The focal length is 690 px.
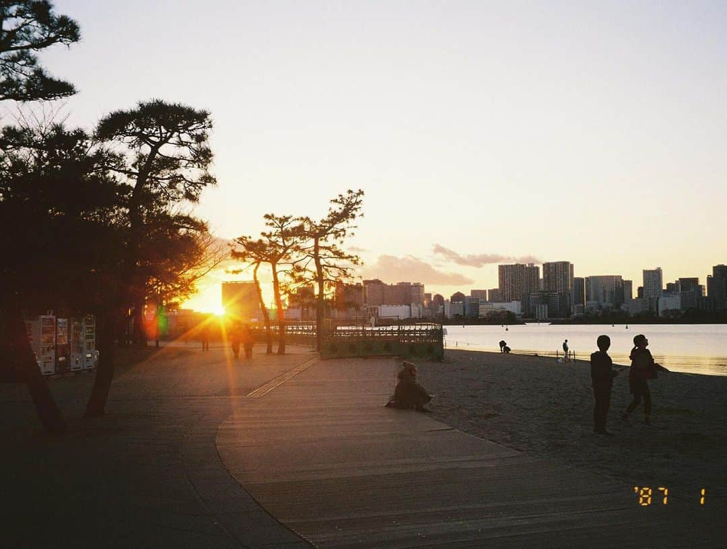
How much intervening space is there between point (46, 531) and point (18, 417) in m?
8.82

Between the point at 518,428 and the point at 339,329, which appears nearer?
the point at 518,428

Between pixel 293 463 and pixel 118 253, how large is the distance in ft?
19.2

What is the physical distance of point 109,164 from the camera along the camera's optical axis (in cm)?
1272

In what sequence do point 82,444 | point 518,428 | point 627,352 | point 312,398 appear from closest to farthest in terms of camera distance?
1. point 82,444
2. point 518,428
3. point 312,398
4. point 627,352

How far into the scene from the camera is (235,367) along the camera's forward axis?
28.4 meters

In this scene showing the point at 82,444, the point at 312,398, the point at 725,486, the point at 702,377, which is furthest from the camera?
the point at 702,377

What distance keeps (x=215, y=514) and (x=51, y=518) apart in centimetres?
143

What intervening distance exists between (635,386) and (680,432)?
1121mm

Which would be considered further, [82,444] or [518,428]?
[518,428]

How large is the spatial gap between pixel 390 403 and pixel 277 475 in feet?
21.6

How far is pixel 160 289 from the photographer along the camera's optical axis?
99.0 feet

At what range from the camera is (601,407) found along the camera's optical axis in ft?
37.9

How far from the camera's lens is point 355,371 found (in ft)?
84.9

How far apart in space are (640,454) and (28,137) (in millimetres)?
10173

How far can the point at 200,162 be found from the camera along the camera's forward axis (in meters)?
14.1

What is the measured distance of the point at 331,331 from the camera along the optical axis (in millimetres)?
37125

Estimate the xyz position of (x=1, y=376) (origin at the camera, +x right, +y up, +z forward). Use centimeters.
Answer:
(-1202, -337, 2280)

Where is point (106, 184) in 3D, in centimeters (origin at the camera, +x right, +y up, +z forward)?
(-410, 144, 1095)

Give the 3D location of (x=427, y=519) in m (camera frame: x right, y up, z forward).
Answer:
(0.56, -2.14, 6.02)

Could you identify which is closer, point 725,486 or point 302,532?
point 302,532

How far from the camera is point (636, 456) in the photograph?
9477 millimetres

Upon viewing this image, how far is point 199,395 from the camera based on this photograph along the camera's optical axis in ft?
57.0
